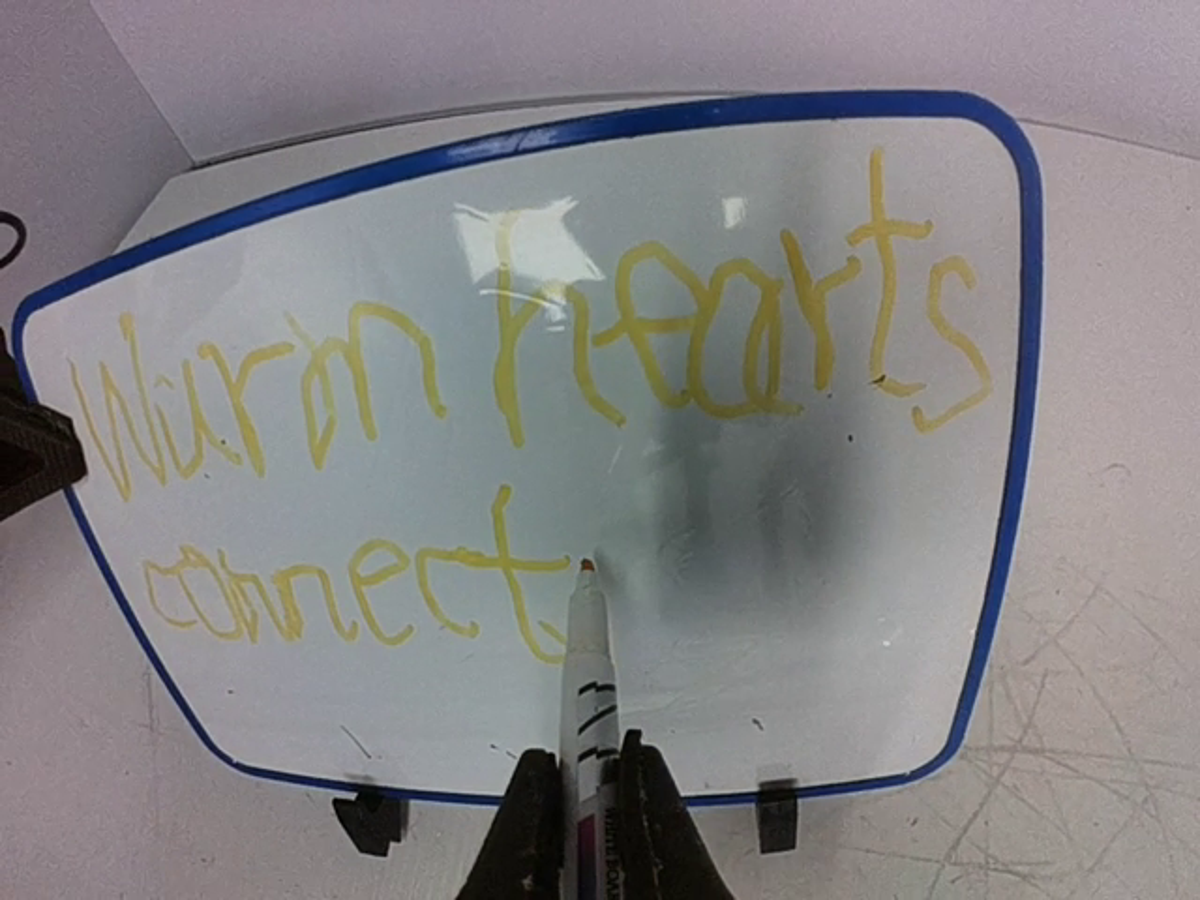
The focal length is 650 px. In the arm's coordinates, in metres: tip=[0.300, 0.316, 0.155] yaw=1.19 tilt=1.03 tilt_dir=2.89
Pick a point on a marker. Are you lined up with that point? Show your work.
Marker: at (585, 677)
Spot straight below the gripper: (668, 789)
Gap right in the picture ≈ -0.004 m
Gap up in the picture ≈ 0.017 m
Picture right, in the arm's axes = (cos(yaw), sin(yaw)) = (cos(1.19), sin(1.19)) = (0.372, 0.928)
Picture up, in the arm's axes = (-sin(yaw), cos(yaw)) = (-0.928, 0.372)
Move = gap right × picture right + gap up × picture up = -0.004 × (0.372, 0.928) + 0.017 × (-0.928, 0.372) = (-0.017, 0.003) m
Target = tip + move = (0.300, 0.316) + (-0.017, 0.003) = (0.283, 0.319) m
Distance to move = √((-0.017)² + 0.003²) = 0.017 m
Lined up (within 0.02 m)? 0.017 < 0.02, so yes
